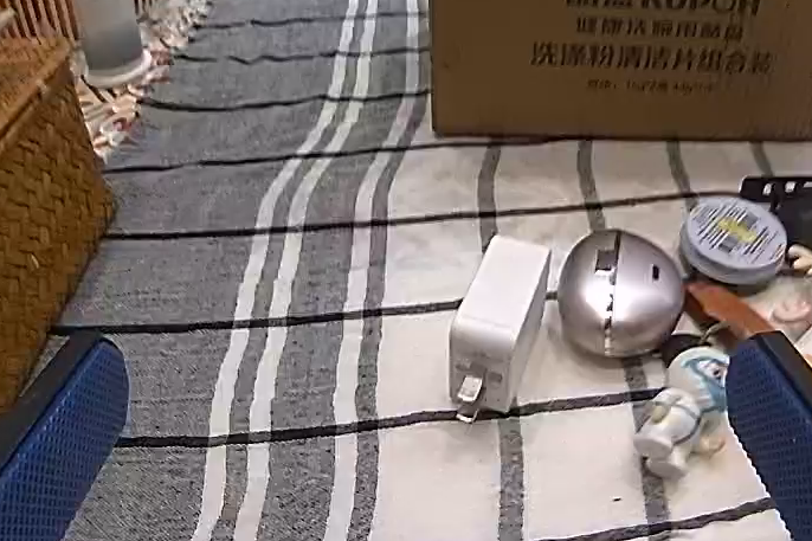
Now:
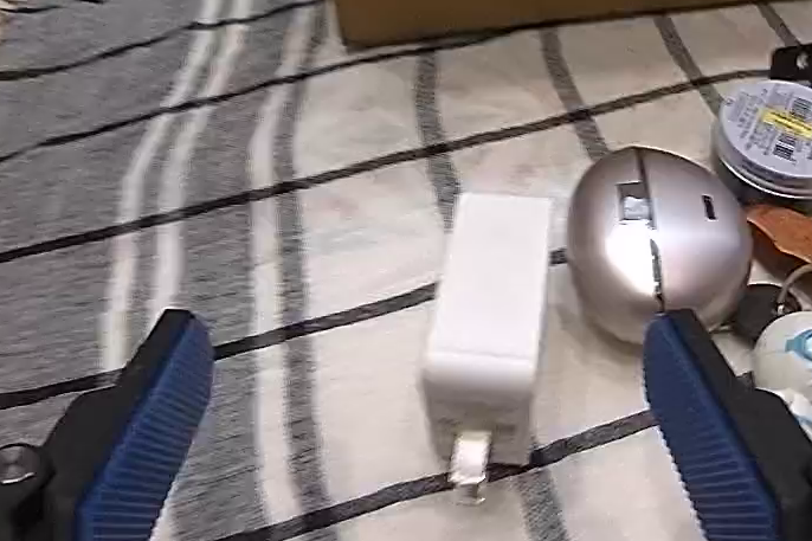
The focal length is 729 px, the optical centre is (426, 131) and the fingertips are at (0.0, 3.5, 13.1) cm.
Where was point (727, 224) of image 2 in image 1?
[667, 286]
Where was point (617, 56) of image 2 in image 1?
[631, 167]
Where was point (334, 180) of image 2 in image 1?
[414, 223]
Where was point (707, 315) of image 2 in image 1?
[637, 341]
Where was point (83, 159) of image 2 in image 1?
[230, 179]
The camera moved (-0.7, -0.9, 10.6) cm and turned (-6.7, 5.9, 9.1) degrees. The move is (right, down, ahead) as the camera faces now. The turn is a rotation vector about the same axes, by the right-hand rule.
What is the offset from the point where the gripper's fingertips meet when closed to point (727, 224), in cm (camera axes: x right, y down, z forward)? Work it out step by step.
Same point in image 1: (667, 286)
Lens distortion: noticeable, but triangulation still works here
Without the rotation = (667, 286) rotated by (6.7, -5.9, -9.1) degrees = (597, 164)
Disparity in x = 597 - 727 = -130 px
Pixels from centre = 597 - 426 = 171 px
Depth = (focal length * move right - pixels from centre * move ahead) / disparity = (729 * (-0.7) - 171 * 10.6) / (-130) = (-510.3 - 1812.6) / (-130) = -2322.9 / (-130) = 17.9 cm
Right of the camera ≈ 7.9 cm
Down from the camera ≈ 2.4 cm
Offset = (right, down, depth) - fingertips = (7.9, 2.4, 17.9) - (0.0, 3.5, 13.1) = (7.9, -1.1, 4.8) cm
Between the fingers? no
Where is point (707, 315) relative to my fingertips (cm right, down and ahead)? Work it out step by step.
Same point in image 1: (637, 341)
Lens distortion: noticeable, but triangulation still works here
Without the rotation = (637, 341) rotated by (6.7, -5.9, -9.1) degrees = (576, 219)
Disparity in x = 576 - 707 = -131 px
Pixels from centre = 576 - 426 = 150 px
Depth = (focal length * move right - pixels from centre * move ahead) / disparity = (729 * (-0.7) - 150 * 10.6) / (-131) = (-510.3 - 1590) / (-131) = -2100.3 / (-131) = 16.0 cm
Right of the camera ≈ 6.7 cm
Down from the camera ≈ 4.4 cm
Offset = (right, down, depth) - fingertips = (6.7, 4.4, 16.0) - (0.0, 3.5, 13.1) = (6.7, 0.9, 2.9) cm
Between the fingers? no
